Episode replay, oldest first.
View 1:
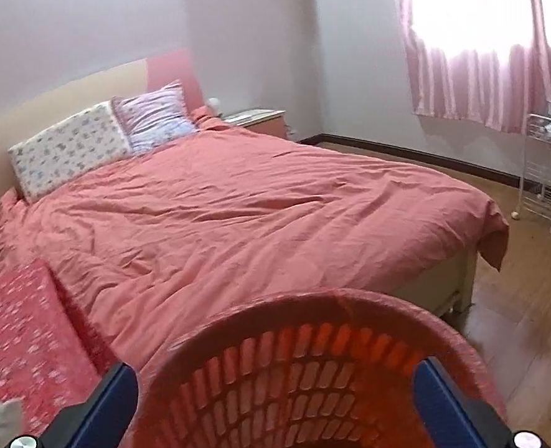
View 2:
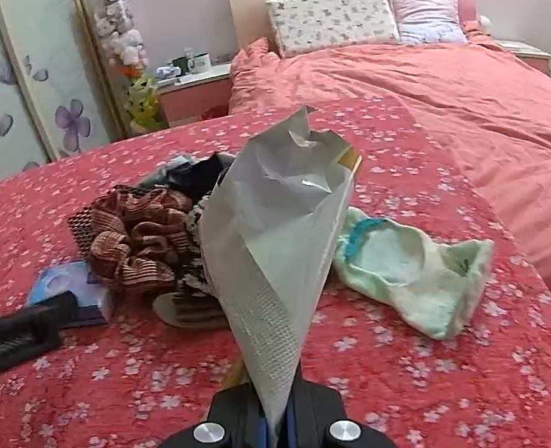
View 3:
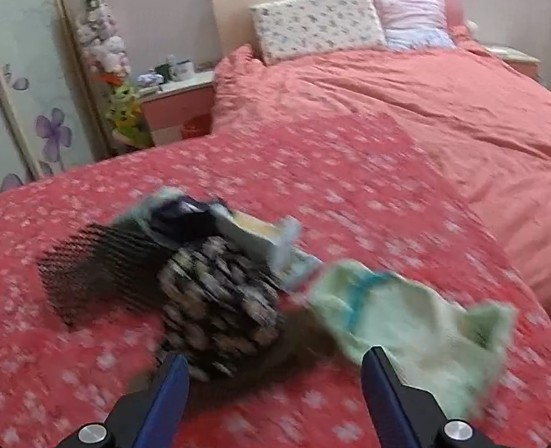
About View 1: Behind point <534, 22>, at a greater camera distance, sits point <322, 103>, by 1.66 m.
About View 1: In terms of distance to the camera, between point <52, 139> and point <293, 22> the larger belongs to point <293, 22>.
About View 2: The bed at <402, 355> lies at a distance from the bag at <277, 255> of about 0.12 m.
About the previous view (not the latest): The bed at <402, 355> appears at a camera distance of 0.18 m.
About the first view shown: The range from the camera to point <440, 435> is 0.08 m.
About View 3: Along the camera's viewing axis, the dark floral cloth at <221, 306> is 0.16 m out.
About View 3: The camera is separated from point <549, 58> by 2.16 m.
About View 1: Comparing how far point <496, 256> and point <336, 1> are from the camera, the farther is point <336, 1>.
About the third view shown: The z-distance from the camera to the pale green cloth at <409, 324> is 0.20 m.
